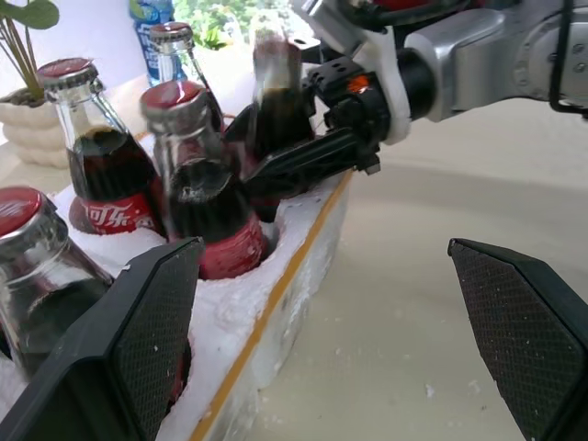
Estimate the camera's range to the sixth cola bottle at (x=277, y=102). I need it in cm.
22.0 cm.
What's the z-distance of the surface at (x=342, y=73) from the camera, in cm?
22.1 cm.
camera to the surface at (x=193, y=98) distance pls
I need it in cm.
15.7 cm.
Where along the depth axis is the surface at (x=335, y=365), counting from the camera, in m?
0.249 m.
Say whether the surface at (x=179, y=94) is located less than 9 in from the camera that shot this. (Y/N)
Y.
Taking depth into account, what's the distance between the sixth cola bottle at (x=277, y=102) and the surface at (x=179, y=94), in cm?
7.6 cm.
